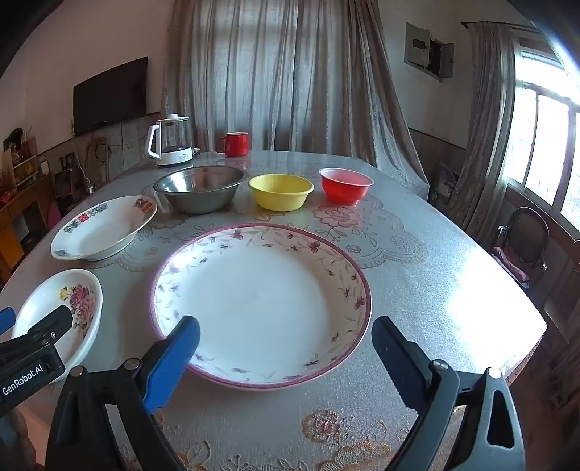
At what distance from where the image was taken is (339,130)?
5.388ft

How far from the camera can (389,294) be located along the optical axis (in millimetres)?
235

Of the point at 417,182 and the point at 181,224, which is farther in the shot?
the point at 417,182

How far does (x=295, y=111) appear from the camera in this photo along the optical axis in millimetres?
1603

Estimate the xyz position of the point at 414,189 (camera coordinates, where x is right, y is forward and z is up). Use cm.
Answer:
(121.4, 177.3, 59.7)

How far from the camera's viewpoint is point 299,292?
0.22 m

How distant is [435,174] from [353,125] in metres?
1.43

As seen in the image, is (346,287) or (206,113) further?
(206,113)

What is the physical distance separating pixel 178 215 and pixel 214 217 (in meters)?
0.07

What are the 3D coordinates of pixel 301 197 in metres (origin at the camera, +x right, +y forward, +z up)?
(0.028, 0.361, 0.092)

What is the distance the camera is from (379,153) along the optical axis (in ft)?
5.29

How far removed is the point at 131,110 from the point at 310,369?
237.5 centimetres

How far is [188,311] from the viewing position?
18.9cm

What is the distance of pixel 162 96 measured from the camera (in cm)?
133.8

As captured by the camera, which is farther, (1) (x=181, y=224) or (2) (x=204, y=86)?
(2) (x=204, y=86)

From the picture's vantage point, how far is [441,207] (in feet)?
6.73

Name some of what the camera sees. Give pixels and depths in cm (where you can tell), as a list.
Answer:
- rose-printed plate (52,305)
- white-based glass kettle (170,141)
- grey curtain (290,73): 139.5 cm
- yellow plastic bowl (281,192)
- stainless-steel bowl (201,188)
- red mug (236,144): 70.9 cm

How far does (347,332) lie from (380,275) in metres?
0.12
